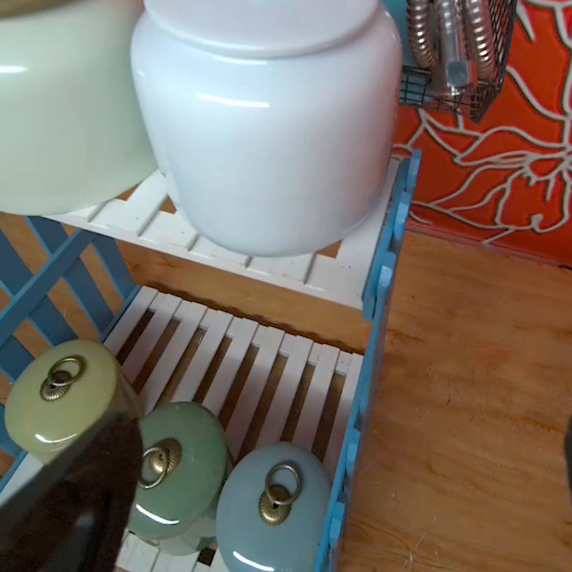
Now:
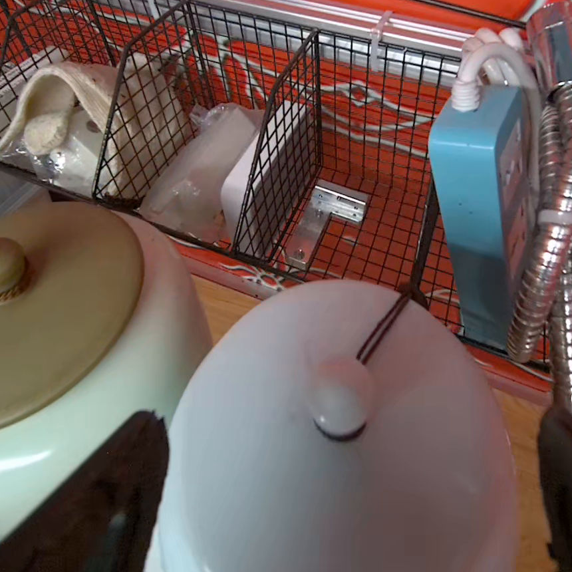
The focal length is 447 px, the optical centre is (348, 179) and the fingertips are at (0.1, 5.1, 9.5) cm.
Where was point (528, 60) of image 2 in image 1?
out of view
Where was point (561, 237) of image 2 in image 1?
out of view
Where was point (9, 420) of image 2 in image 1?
[8, 10]
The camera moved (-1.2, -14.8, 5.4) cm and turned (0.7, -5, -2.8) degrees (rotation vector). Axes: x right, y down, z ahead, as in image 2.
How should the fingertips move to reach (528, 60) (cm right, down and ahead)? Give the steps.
In image 1: out of view, so can't triangulate
Depth by eye ≈ 23.3 cm
Right of the camera ≈ 9.4 cm
Down from the camera ≈ -5.8 cm
Offset = (right, down, depth) - fingertips = (9.4, -5.8, 23.3) - (0.1, 5.1, 9.5) = (9.3, -10.9, 13.8) cm
If I closed now, would that point be between the fingertips? no
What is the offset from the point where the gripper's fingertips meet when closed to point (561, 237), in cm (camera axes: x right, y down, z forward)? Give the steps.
In image 1: out of view, so can't triangulate
Depth by eye ≈ 17.4 cm
Right of the camera ≈ 8.3 cm
Down from the camera ≈ 2.1 cm
Offset = (right, down, depth) - fingertips = (8.3, 2.1, 17.4) - (0.1, 5.1, 9.5) = (8.2, -3.0, 7.9) cm
If I closed now, would that point be between the fingertips? no
